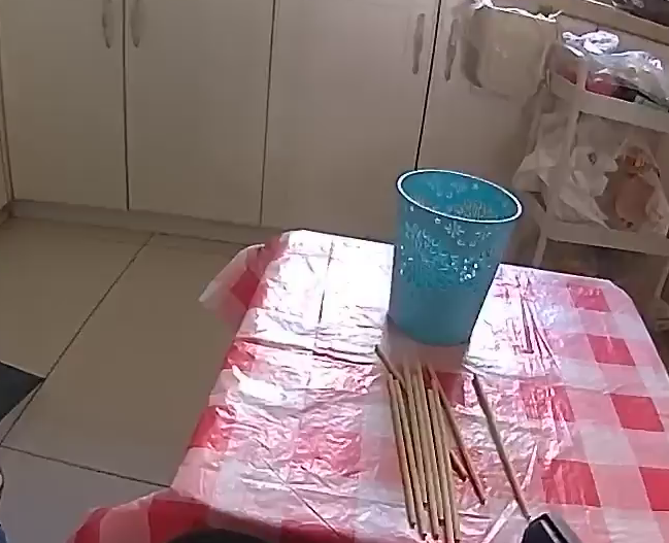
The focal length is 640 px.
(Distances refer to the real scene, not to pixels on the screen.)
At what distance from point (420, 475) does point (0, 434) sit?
863mm

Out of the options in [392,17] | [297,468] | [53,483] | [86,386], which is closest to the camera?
[297,468]

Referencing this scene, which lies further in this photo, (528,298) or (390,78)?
(390,78)

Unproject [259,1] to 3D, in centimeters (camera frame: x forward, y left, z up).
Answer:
(139.3, 16.1, 63.9)

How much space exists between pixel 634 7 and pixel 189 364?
4.396ft

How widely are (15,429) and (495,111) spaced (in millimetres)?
1256

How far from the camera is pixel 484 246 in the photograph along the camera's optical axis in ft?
2.076

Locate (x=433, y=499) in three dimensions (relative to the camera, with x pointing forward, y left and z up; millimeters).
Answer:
(492, -84, -184)

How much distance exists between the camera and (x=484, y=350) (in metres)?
0.700

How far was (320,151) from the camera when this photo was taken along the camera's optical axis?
61.69 inches

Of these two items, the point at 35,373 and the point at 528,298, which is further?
the point at 35,373

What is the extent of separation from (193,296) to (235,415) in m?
0.984

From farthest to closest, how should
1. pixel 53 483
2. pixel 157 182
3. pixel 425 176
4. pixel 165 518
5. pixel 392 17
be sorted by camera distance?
pixel 157 182 → pixel 392 17 → pixel 53 483 → pixel 425 176 → pixel 165 518

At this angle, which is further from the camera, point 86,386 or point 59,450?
point 86,386

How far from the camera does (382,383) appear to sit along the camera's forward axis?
621mm

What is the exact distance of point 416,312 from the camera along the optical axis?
2.248ft

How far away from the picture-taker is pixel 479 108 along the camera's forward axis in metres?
1.461

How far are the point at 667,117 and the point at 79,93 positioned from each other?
1404mm

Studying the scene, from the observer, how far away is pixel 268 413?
556 mm

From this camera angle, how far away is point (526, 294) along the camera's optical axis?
0.821 meters

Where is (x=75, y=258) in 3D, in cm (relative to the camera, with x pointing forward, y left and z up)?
(158.4, 68.1, 4.5)

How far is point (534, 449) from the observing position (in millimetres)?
564

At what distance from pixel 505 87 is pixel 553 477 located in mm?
989
